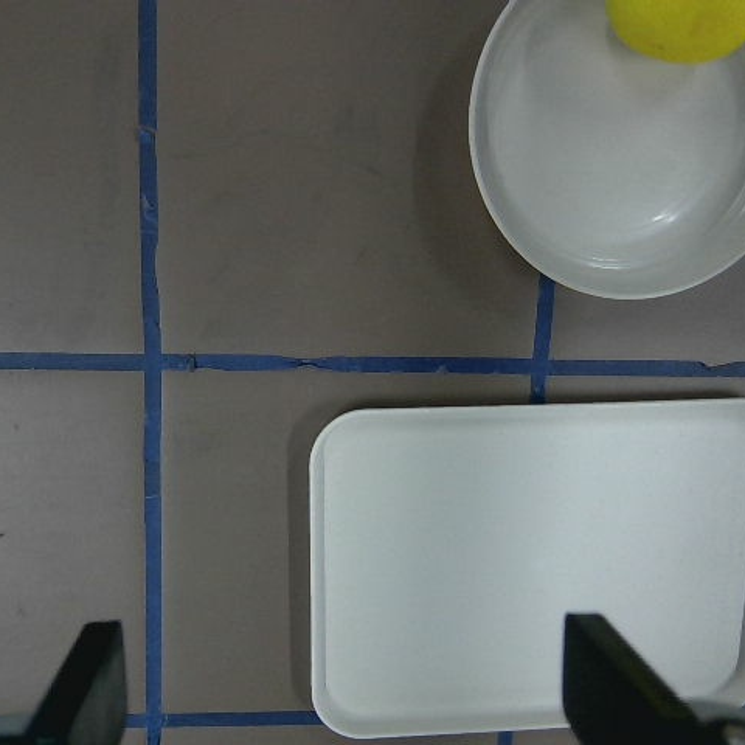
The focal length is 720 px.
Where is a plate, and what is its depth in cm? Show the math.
Location: (626, 166)
Edge pixels: (623, 47), (623, 297)
Apparent span = 297 - 47 = 250 px
Actual span ≈ 14.3 cm
Distance from the camera = focal length · actual span / apparent span = 720 · 14.3 / 250 = 41.2 cm
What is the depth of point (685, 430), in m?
0.458
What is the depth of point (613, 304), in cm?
44.3
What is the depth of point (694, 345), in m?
0.450
